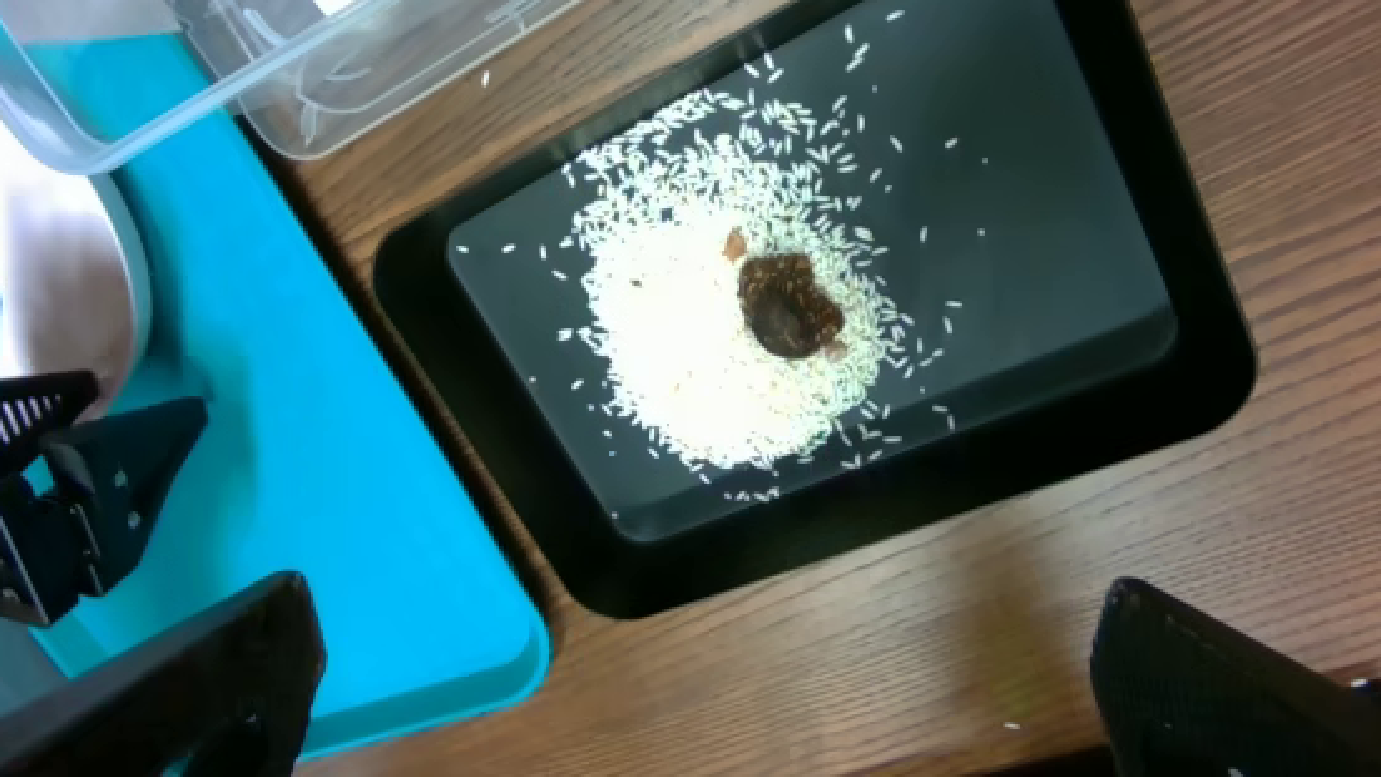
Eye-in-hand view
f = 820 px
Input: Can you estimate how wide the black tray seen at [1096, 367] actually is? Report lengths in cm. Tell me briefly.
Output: Approximately 19.7 cm.
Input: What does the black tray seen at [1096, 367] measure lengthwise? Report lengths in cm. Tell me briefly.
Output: That's around 28.2 cm.
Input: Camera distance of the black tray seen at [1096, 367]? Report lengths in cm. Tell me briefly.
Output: 30.8 cm.
